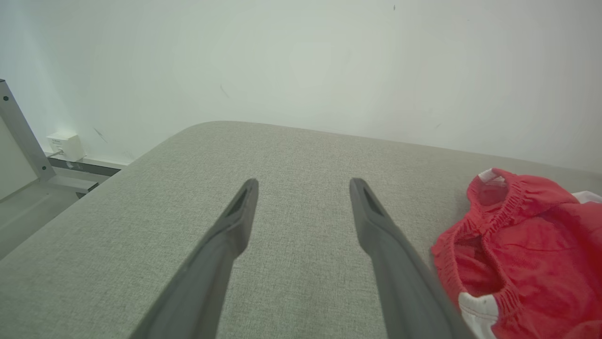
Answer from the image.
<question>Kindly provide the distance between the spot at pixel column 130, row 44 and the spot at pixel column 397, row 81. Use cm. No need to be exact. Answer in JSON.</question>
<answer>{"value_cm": 71}</answer>
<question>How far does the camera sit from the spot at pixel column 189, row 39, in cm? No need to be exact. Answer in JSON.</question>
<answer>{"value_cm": 56}</answer>
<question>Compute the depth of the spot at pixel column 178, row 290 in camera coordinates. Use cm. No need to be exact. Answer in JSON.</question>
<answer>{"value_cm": 6}</answer>
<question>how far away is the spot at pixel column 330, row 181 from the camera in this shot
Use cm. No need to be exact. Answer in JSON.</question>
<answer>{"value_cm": 30}</answer>
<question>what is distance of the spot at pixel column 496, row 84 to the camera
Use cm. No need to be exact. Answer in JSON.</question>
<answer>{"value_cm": 53}</answer>
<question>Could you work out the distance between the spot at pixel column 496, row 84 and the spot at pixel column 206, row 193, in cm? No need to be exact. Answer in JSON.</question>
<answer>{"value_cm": 68}</answer>
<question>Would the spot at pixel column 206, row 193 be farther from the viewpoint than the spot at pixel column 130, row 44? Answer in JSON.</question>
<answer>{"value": false}</answer>
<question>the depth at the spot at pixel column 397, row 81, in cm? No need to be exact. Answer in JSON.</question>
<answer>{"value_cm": 55}</answer>
